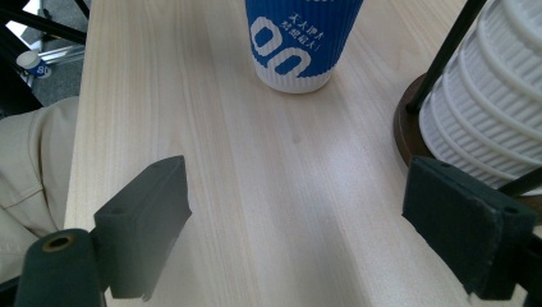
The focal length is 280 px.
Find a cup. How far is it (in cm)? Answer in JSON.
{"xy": [299, 28], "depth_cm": 14.6}
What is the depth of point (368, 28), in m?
0.224
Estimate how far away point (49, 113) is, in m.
0.286
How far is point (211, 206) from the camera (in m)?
0.164
